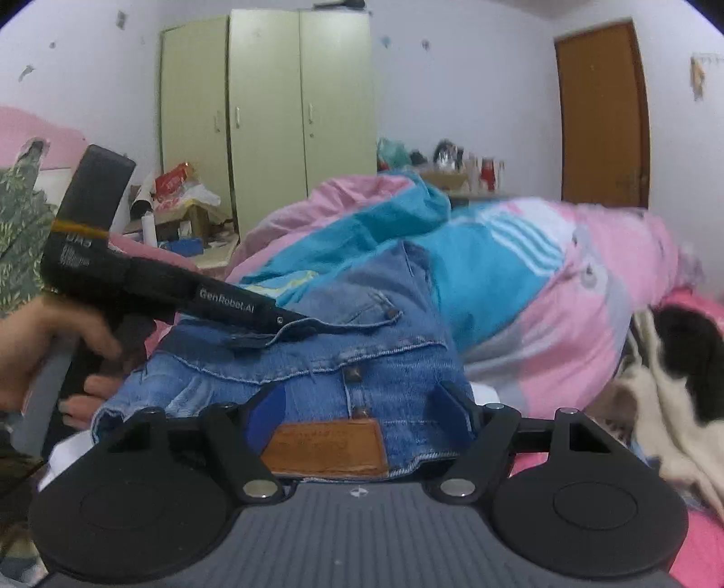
What's the extra depth of the point at (163, 176) beyond the point at (542, 434) in centimeters?
=> 113.1
What's the extra depth of the point at (629, 161) beyond the point at (346, 258) in centimeters?
=> 101.8
What's the extra depth of the point at (285, 180) beyond the point at (309, 379) in centimeters?
=> 123.9
Along the viewing direction, how far away is the point at (270, 274) in centimeters?
=> 37.3
How far does the point at (309, 379) sit from the point at (270, 274) in centimeters?
=> 24.8
